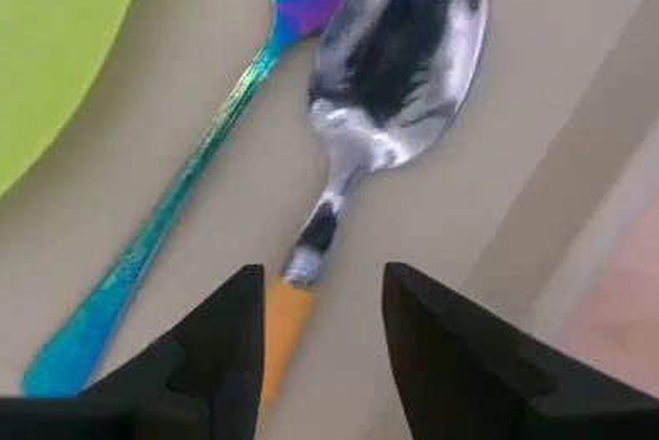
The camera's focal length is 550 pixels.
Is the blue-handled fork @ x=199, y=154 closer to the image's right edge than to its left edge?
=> no
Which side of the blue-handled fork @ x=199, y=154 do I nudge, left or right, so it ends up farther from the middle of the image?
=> right
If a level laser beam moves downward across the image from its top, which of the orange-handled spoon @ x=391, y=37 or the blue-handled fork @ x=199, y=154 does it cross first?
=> the orange-handled spoon
